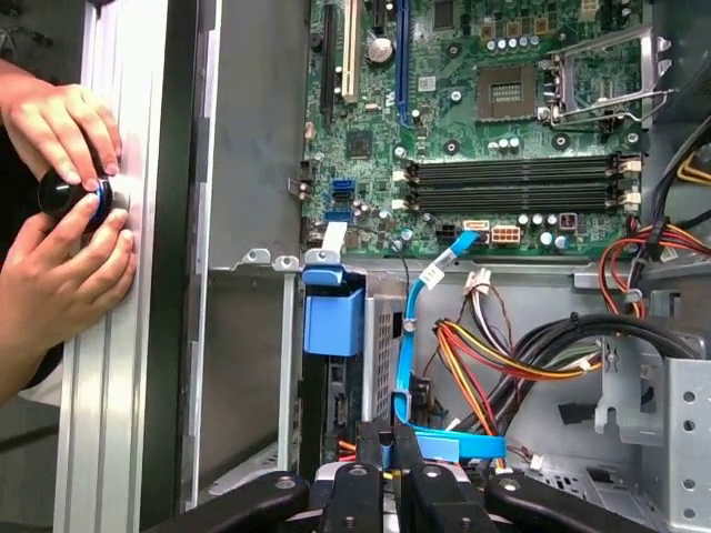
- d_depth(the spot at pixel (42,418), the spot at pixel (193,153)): 121.2cm
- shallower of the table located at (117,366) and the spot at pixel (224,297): the spot at pixel (224,297)
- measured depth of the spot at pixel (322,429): 19.9cm
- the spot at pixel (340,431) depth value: 19.8cm
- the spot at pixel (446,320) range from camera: 29.4cm
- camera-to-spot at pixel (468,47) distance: 32.4cm
